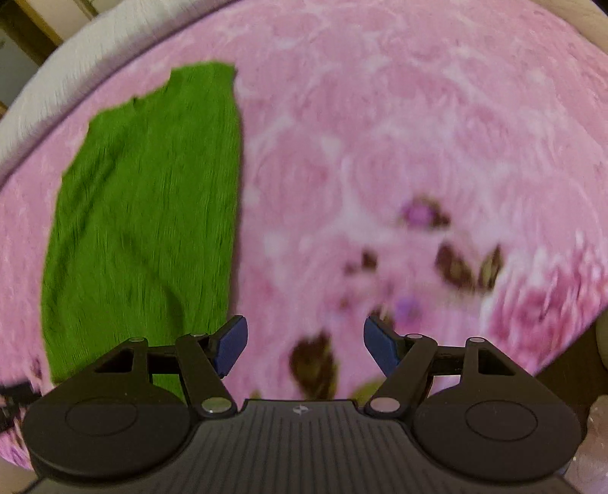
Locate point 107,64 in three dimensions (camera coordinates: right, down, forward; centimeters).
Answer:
(-52.9, -53.0, 49.1)

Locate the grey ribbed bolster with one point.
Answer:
(76, 65)

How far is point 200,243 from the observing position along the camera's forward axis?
0.932 feet

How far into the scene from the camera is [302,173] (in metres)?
0.298

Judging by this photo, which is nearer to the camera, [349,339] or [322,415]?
[322,415]

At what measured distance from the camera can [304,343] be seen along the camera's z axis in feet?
0.793

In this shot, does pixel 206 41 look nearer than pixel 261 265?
No

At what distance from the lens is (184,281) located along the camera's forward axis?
0.897ft

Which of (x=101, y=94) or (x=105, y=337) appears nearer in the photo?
(x=105, y=337)

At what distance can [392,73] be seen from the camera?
0.322 metres

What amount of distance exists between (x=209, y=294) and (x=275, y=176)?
146mm

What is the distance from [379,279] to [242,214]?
0.158 m

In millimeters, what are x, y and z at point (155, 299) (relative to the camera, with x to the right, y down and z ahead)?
(-158, 43, 276)

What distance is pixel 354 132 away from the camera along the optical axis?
0.986 feet

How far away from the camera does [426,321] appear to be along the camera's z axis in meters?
0.222

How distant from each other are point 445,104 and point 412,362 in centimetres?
34.2

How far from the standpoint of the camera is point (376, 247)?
0.253 metres

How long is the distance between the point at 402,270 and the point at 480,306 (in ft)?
0.267

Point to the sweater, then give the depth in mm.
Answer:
[152, 213], 315 mm
